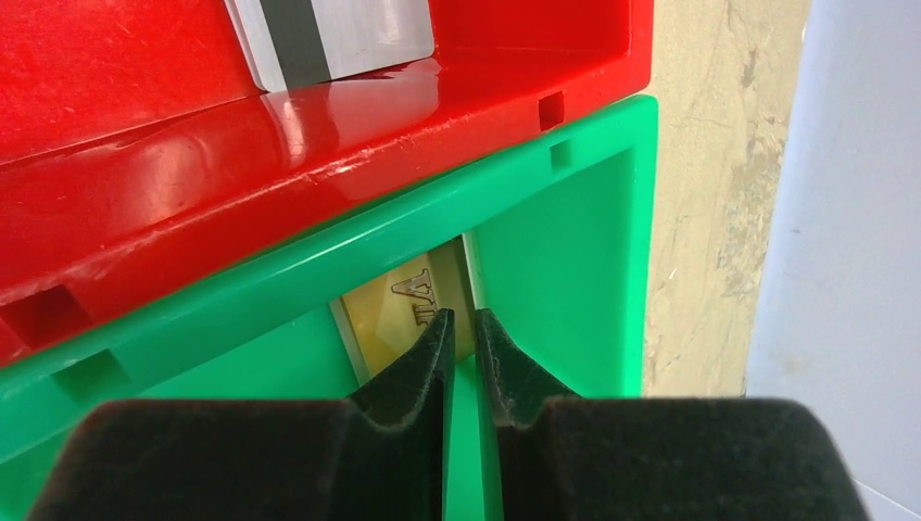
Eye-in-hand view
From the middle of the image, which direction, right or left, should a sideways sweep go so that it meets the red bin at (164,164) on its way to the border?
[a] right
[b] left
b
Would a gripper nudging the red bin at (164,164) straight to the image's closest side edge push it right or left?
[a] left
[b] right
a
